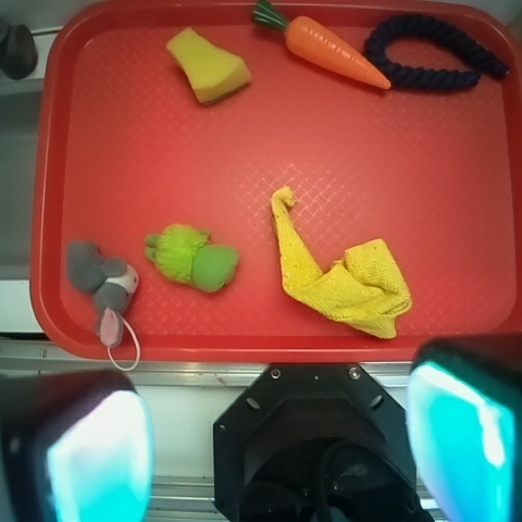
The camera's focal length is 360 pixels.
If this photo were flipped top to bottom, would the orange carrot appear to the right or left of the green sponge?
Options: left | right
right

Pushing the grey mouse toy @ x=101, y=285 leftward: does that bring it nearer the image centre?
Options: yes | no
no

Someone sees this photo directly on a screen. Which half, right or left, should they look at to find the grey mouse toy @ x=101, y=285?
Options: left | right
left

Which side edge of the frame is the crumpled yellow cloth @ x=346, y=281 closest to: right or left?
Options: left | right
right

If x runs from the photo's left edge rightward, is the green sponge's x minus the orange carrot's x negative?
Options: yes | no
yes

